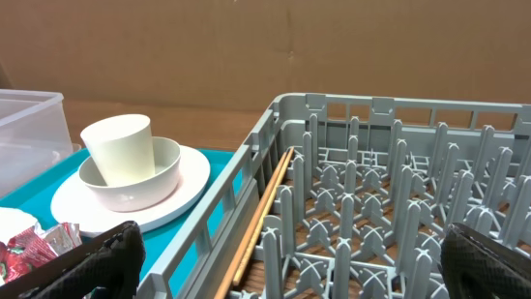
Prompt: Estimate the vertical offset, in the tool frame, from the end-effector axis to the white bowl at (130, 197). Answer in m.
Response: down by 0.153m

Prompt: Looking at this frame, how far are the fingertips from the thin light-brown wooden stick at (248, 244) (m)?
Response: 0.223m

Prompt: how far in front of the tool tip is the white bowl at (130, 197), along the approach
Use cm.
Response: 21.5cm

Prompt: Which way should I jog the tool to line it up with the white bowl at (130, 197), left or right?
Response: left

